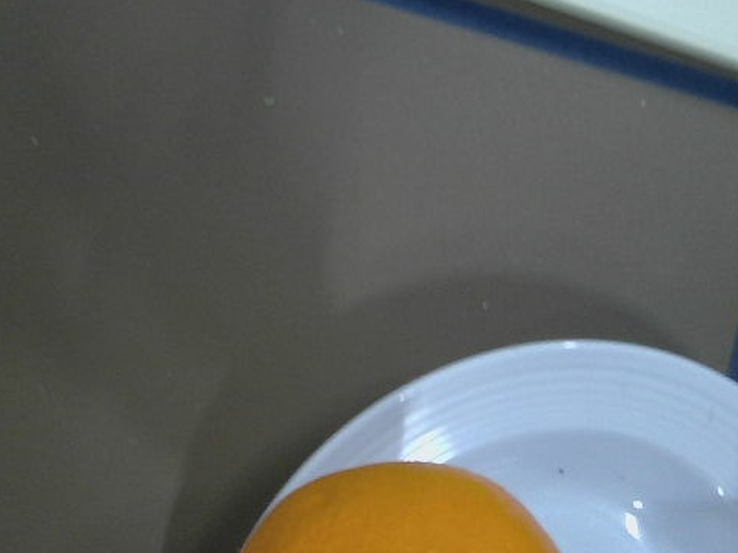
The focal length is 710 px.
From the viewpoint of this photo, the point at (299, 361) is 24.7 centimeters away.
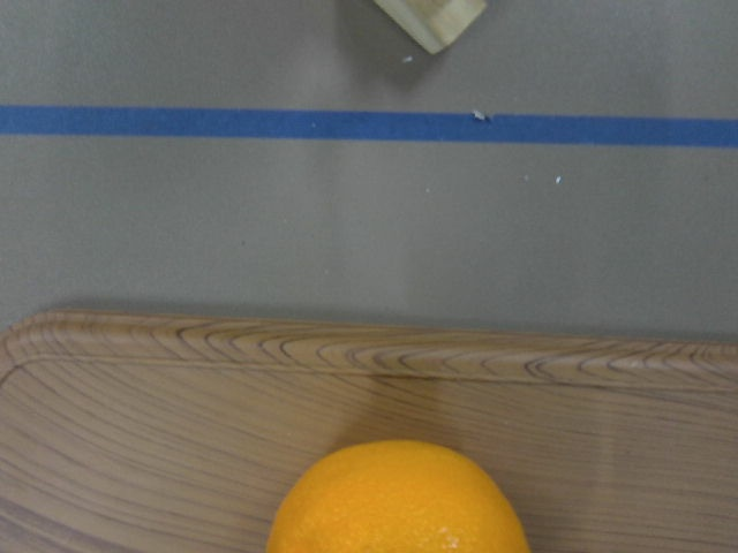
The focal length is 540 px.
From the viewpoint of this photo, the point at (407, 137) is 18.8 centimeters away.
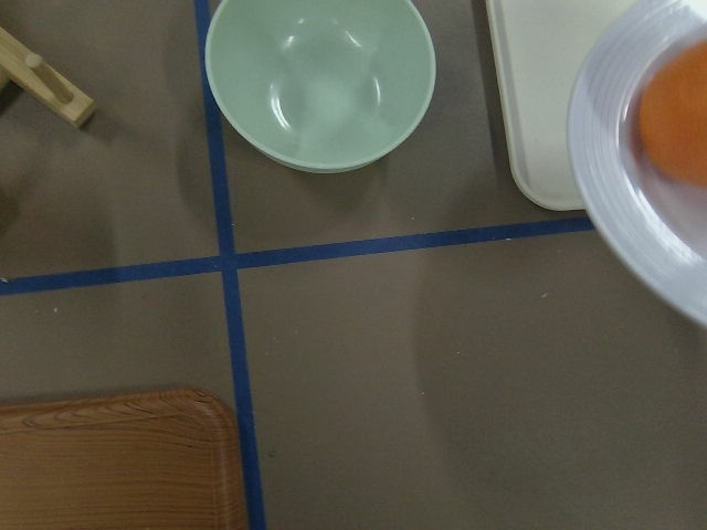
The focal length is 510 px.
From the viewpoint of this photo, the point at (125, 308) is 32.5 centimeters away.
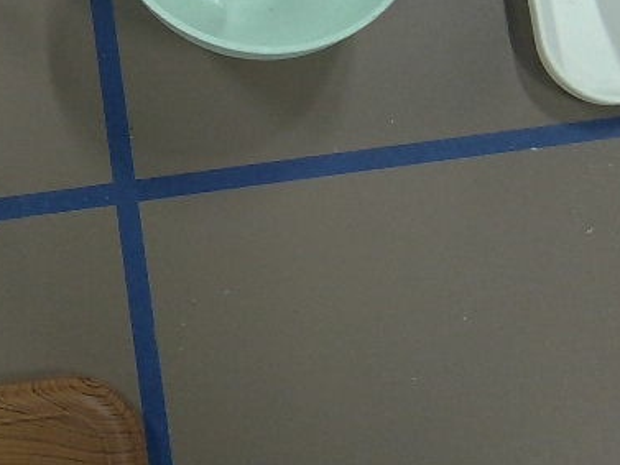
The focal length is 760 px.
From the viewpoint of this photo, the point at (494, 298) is 35.9 centimeters away.
